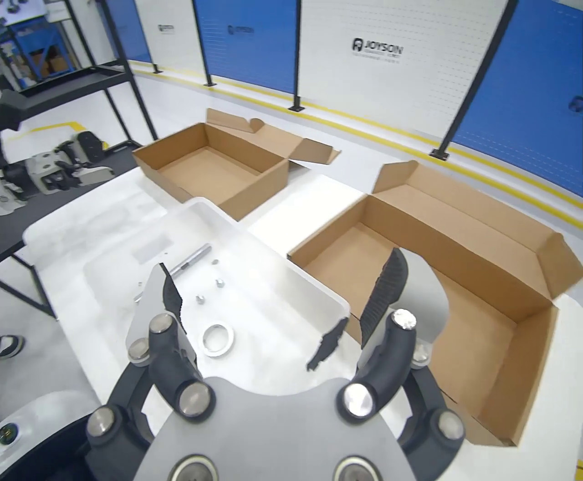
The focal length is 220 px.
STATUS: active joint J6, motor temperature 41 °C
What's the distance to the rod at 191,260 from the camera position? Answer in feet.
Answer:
1.2 feet
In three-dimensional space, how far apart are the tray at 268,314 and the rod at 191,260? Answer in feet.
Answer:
0.5 feet
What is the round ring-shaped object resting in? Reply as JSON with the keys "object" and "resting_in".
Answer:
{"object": "ring", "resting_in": "white tray"}
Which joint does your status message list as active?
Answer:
J6
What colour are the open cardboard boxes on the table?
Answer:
The open cardboard boxes are brown.
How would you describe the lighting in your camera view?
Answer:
Bright indoor lighting
